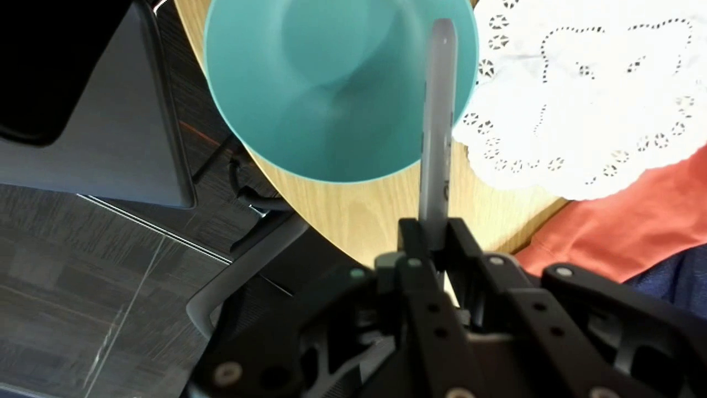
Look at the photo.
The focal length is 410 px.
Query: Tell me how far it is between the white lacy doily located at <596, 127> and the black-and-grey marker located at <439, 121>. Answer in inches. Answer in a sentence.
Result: The direct distance between the white lacy doily located at <596, 127> and the black-and-grey marker located at <439, 121> works out to 10.5 inches.
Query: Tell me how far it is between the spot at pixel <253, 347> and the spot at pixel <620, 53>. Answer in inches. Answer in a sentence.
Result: The direct distance between the spot at pixel <253, 347> and the spot at pixel <620, 53> works out to 13.4 inches.
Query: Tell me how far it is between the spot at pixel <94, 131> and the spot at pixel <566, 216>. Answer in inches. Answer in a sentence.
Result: The direct distance between the spot at pixel <94, 131> and the spot at pixel <566, 216> works out to 24.4 inches.
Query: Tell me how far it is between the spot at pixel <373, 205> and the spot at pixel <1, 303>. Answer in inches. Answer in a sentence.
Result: The direct distance between the spot at pixel <373, 205> and the spot at pixel <1, 303> works out to 75.8 inches.
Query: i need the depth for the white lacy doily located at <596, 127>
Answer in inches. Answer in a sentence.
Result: The white lacy doily located at <596, 127> appears at a camera distance of 13.6 inches.
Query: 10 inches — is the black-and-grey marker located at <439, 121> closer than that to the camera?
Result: yes
